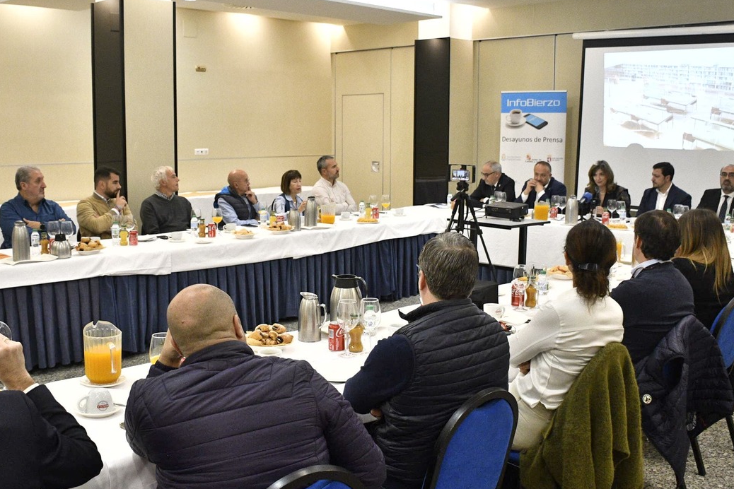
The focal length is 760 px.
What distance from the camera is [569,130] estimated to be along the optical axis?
9.01 metres

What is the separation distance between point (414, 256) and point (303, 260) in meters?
1.25

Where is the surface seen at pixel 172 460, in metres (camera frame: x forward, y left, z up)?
(1.65, 0.42, -0.47)

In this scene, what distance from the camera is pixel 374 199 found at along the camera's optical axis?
6545 mm

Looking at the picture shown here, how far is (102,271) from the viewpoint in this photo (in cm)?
459

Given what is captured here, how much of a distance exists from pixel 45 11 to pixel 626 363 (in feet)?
25.4

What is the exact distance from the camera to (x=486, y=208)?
5891 millimetres

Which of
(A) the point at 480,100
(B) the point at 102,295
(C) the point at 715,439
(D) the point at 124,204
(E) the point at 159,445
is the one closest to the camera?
(E) the point at 159,445

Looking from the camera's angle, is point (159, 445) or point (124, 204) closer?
point (159, 445)

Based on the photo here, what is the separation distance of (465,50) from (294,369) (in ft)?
27.1

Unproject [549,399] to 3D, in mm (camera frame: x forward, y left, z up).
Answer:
(2597, -610, -519)

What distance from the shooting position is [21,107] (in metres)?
8.10

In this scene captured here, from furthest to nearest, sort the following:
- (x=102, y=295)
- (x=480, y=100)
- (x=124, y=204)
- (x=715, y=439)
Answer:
(x=480, y=100), (x=124, y=204), (x=102, y=295), (x=715, y=439)

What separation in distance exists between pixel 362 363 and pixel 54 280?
2460 mm

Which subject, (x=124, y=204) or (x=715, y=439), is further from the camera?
(x=124, y=204)

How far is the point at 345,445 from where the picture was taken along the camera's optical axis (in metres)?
1.81

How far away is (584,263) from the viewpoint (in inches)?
101

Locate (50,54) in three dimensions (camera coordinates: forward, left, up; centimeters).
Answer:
(830, 351, 210)

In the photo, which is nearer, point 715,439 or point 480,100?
point 715,439

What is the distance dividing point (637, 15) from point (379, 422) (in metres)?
7.33

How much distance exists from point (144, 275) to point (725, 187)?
190 inches

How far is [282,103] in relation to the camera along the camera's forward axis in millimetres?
10525

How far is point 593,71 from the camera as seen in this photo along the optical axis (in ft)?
28.0
